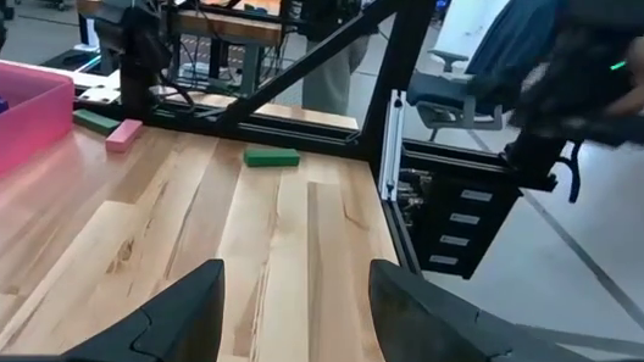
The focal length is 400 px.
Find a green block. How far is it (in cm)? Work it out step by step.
Position in the image: (257, 157)
Endpoints: (244, 157), (299, 157)
Size in the image = 299 - 244 = 55 px
Physical size ≈ 7.6 cm
Depth = focal length · physical size / size in the image = 400 · 7.6 / 55 = 55.3 cm
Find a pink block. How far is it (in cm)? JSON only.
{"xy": [120, 139], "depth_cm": 51.5}
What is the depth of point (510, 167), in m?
0.595
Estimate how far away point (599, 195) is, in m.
2.681
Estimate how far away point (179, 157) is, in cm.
52.8
